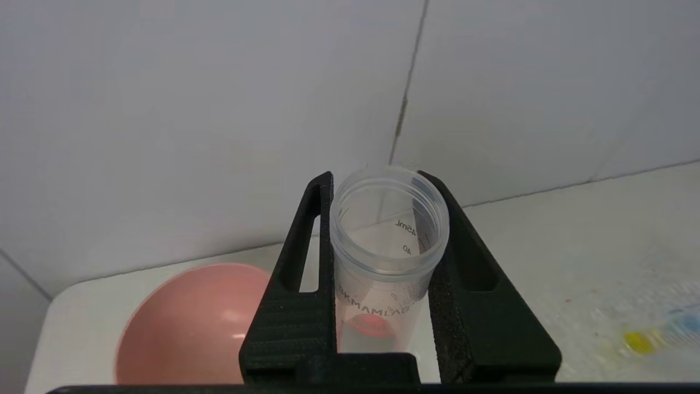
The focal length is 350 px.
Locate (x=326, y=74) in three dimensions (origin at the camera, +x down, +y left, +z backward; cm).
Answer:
(-10.6, 1.8, -31.2)

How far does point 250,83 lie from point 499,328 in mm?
279

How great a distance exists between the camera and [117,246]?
0.375m

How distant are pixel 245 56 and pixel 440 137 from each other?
0.238 metres

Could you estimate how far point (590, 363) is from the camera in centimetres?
38.0

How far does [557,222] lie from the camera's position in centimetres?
52.2

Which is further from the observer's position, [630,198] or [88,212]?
[630,198]

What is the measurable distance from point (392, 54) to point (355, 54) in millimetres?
37

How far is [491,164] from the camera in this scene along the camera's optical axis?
19.05 inches

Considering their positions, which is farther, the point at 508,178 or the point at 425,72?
the point at 508,178

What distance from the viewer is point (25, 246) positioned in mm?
335

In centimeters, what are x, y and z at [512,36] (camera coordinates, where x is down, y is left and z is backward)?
(-15.5, -16.3, -34.4)

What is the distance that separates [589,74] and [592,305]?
280 millimetres

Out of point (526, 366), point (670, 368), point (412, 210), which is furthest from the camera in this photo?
point (670, 368)

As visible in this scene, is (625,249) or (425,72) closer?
(425,72)

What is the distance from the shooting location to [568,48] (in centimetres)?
37.8

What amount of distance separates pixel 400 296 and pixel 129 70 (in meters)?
0.270

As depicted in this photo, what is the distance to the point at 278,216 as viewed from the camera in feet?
1.394

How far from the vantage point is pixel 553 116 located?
45.2cm

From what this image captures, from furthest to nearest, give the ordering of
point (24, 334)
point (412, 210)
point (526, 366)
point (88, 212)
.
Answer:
point (24, 334), point (88, 212), point (412, 210), point (526, 366)

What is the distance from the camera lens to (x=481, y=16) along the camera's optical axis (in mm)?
319

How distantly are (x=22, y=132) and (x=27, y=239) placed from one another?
124 millimetres

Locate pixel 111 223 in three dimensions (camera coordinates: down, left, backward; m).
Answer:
(0.029, 0.235, -0.350)
